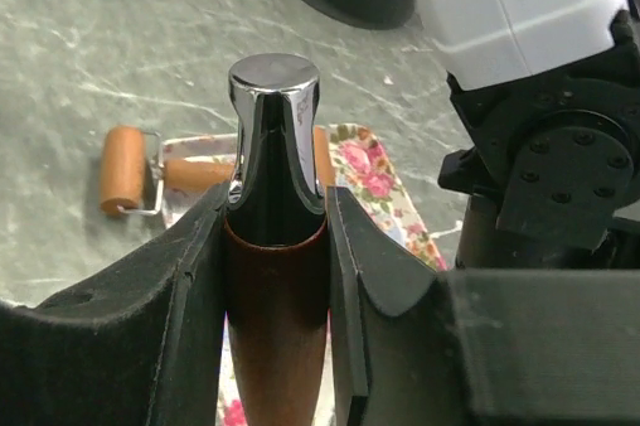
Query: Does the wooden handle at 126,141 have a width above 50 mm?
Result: no
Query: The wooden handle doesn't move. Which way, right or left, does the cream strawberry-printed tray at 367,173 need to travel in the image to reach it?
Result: left
